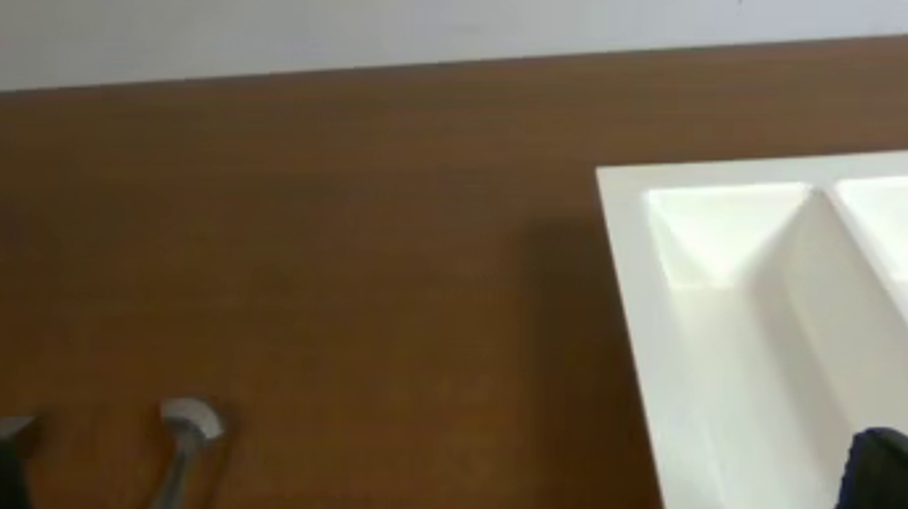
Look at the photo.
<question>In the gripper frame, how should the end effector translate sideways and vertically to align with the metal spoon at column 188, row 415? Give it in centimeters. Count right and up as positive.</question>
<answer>-9.9, -16.1</answer>
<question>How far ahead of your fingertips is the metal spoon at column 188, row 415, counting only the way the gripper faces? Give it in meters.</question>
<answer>0.190</answer>
